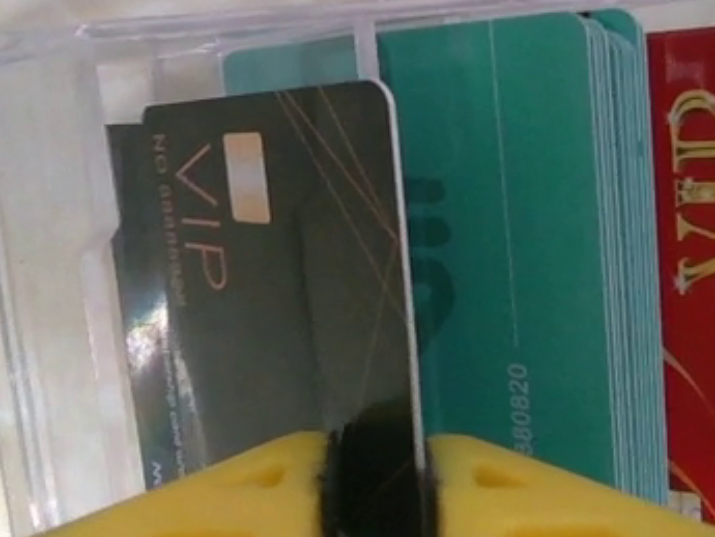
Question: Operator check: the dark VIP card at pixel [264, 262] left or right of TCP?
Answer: left

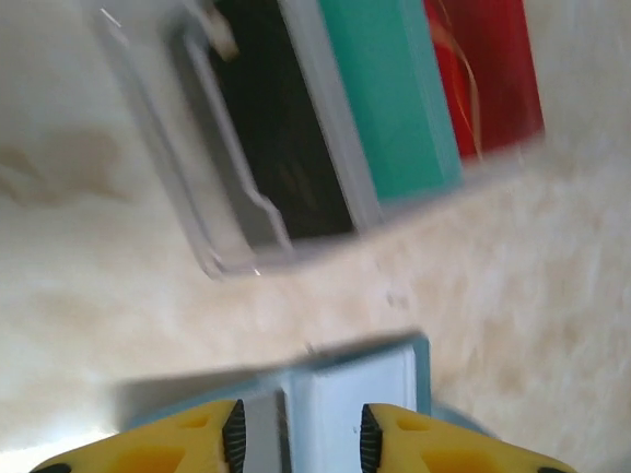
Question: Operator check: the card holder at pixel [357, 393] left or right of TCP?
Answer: right

